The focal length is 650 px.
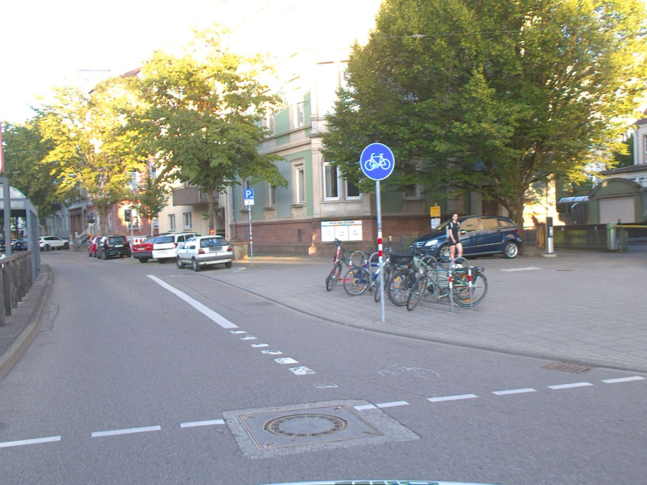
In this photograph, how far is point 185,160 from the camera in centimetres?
3096

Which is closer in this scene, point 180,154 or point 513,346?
point 513,346

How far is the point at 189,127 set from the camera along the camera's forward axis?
32881 millimetres

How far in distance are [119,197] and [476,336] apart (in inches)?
1915

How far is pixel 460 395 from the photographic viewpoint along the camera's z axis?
652 centimetres

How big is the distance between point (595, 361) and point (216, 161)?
25.1 meters

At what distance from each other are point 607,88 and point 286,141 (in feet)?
57.9

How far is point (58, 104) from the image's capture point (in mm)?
52907

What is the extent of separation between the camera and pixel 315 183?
32174 mm

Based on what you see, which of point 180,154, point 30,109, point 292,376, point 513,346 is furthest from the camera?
point 30,109

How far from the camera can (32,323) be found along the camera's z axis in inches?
460

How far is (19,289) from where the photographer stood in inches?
544

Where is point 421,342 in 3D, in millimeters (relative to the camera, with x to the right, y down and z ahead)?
(1448, 1406, 9561)

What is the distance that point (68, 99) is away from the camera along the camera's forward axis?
51.4m

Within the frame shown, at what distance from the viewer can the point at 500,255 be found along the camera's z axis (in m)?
26.3

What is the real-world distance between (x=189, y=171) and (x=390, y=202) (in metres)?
10.1

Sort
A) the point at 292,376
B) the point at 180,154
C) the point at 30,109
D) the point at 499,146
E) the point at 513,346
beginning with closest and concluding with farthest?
the point at 292,376 → the point at 513,346 → the point at 499,146 → the point at 180,154 → the point at 30,109

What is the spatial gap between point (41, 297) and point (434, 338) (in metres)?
11.5

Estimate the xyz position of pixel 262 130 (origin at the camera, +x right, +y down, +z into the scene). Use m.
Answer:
(-3.44, -6.02, 36.87)

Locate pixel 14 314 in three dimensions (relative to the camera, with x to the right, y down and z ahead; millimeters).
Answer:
(-5835, 1300, 12621)

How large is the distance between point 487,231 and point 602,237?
795cm

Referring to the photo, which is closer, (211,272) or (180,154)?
(211,272)

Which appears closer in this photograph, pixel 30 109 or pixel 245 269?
pixel 245 269
